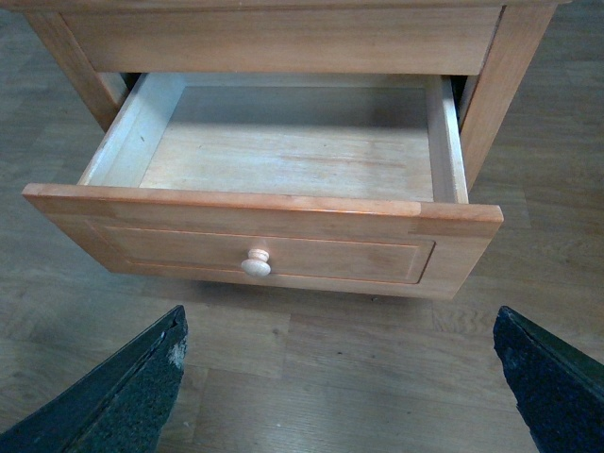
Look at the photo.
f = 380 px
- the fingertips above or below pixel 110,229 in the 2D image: below
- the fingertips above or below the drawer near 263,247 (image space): below
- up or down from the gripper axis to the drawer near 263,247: down
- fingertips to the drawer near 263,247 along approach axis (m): 0.193
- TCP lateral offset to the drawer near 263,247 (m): left by 0.042
